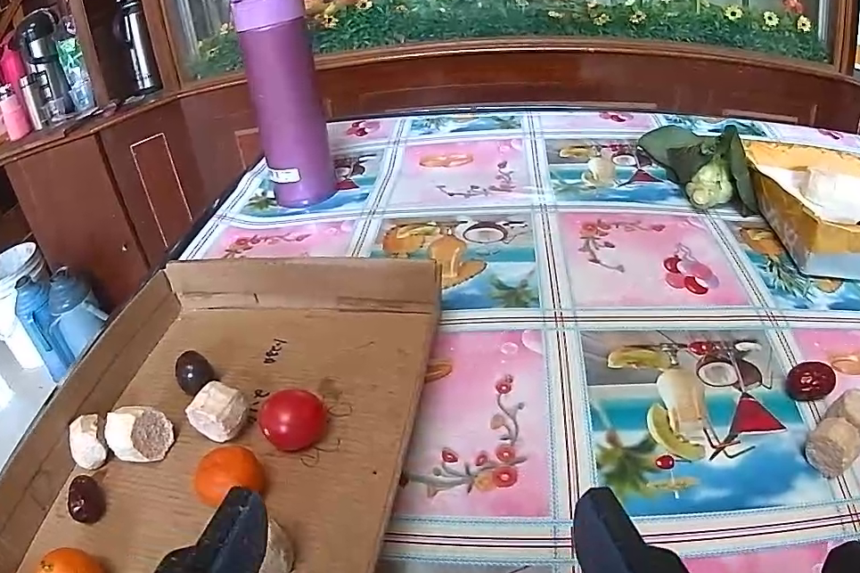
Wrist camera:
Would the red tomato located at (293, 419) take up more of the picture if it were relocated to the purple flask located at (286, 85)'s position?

No.

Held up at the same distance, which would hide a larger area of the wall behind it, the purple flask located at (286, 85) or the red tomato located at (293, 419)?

The purple flask.

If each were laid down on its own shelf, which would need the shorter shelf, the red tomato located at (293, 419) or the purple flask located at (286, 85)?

The red tomato.

